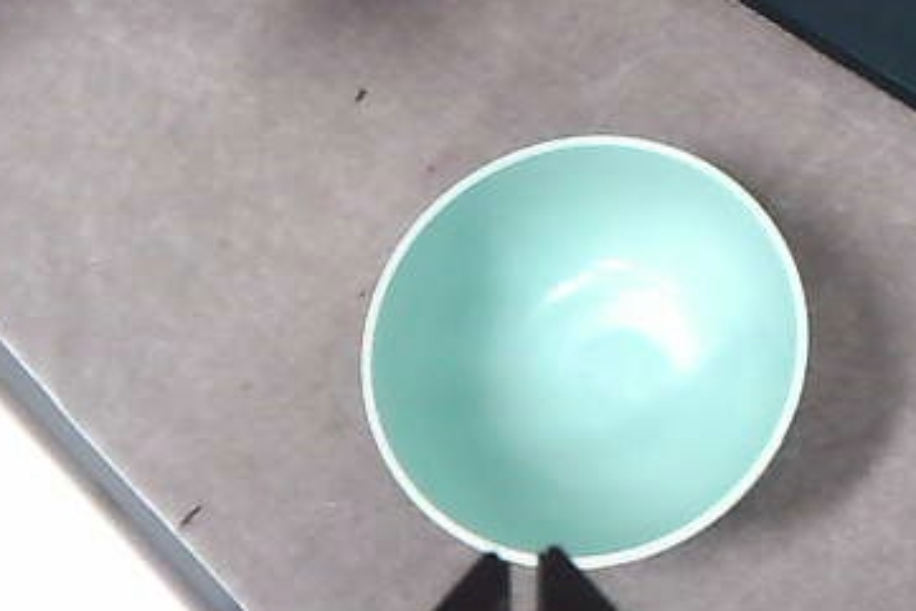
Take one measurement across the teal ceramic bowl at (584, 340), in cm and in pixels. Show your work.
True span ≈ 12.2 cm
Edge pixels: (364, 352), (805, 352)
Span in pixels = 805 - 364 = 441 px
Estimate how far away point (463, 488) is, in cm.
32.3
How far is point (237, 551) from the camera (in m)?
0.368
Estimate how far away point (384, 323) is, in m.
0.329
